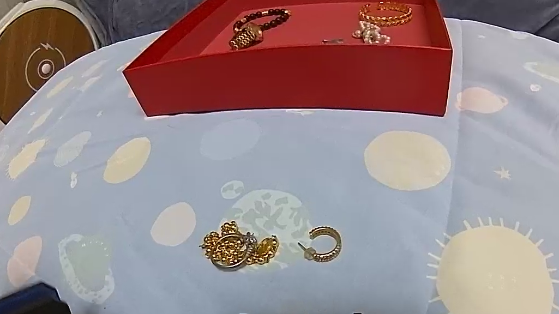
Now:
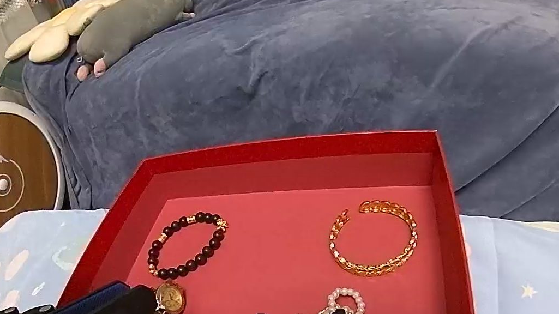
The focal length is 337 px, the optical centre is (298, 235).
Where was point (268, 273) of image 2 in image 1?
[319, 26]
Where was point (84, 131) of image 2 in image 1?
[129, 26]
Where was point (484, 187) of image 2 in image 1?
hidden
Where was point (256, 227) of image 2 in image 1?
[310, 14]
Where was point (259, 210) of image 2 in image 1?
[312, 9]
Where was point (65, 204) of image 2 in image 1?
hidden
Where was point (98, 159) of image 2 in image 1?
hidden
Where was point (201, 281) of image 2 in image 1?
[273, 32]
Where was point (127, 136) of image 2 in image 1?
hidden
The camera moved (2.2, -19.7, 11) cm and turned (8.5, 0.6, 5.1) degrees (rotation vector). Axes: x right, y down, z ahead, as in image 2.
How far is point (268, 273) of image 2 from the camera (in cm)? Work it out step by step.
Match in image 1: (319, 26)
Lens distortion: too large to triangulate
Estimated depth: about 22.2 cm
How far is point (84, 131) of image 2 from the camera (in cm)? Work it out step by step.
Match in image 1: (129, 26)
Lens distortion: too large to triangulate
Estimated depth: about 84.2 cm
